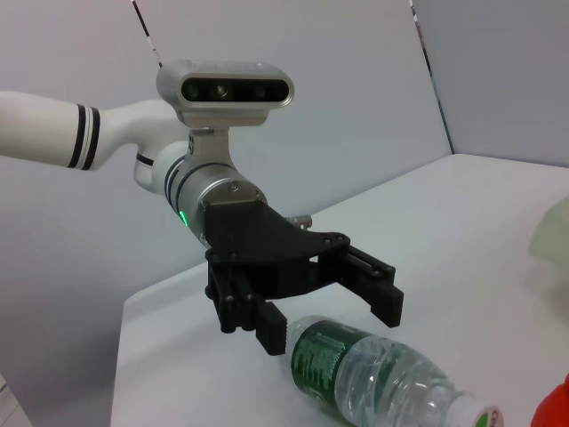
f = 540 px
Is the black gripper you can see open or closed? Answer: The gripper is open.
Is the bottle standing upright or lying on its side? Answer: Lying on its side
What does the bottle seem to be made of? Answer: Clear plastic
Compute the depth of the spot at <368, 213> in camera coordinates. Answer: About 80.2 cm.
